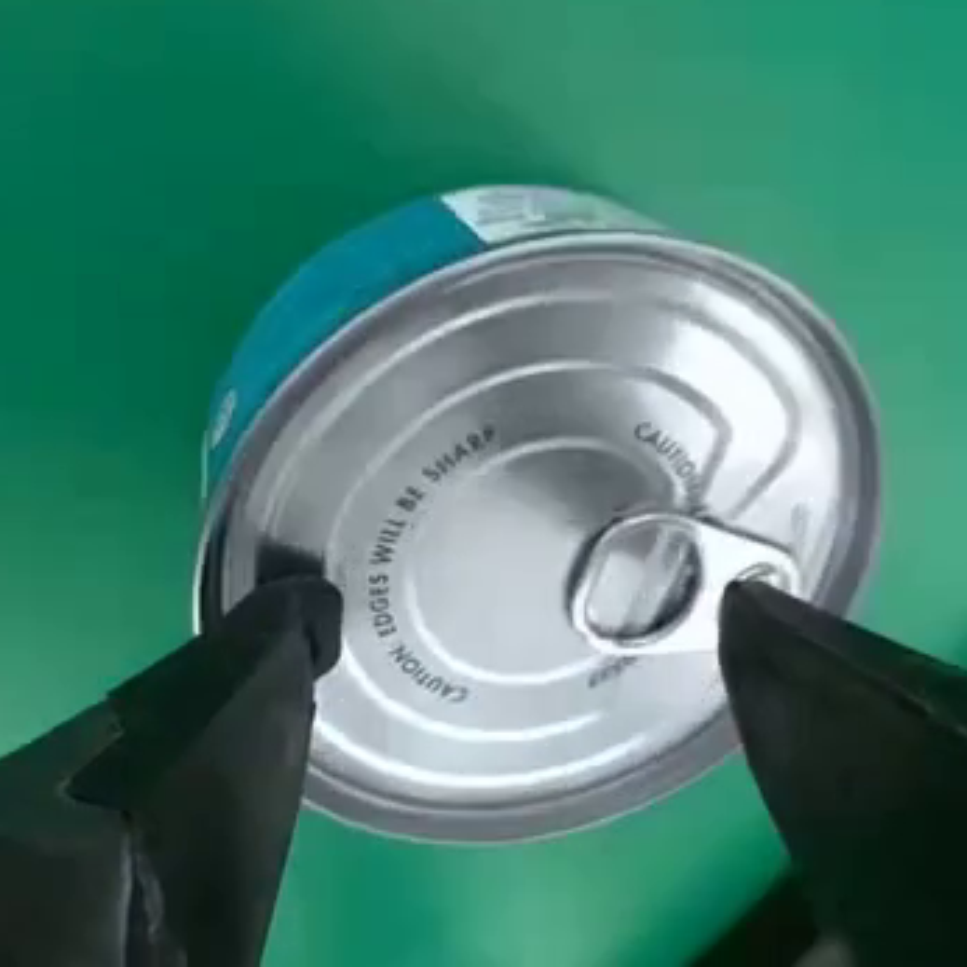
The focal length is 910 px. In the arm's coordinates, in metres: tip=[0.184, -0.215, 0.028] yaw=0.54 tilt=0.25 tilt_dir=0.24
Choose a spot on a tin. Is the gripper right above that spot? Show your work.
Tin: pixel (524, 370)
Spot straight below the gripper: (502, 584)
Gap right in the picture: about 0.001 m
Gap up in the picture: about 0.029 m
Picture right, in the arm's axes = (cos(yaw), sin(yaw)) = (cos(0.54), sin(0.54)) = (0.858, 0.514)
Picture up, in the arm's axes = (-sin(yaw), cos(yaw)) = (-0.514, 0.858)
Move = gap right * picture right + gap up * picture up = 0.001 * (0.858, 0.514) + 0.029 * (-0.514, 0.858) = (-0.014, 0.025) m
Goal = tip + move = (0.184, -0.215) + (-0.014, 0.025) = (0.170, -0.190) m
Length of the move = sqrt((-0.014)^2 + 0.025^2) = 0.029 m
Lined up (within 0.02 m)? 0.029 >= 0.02, so no
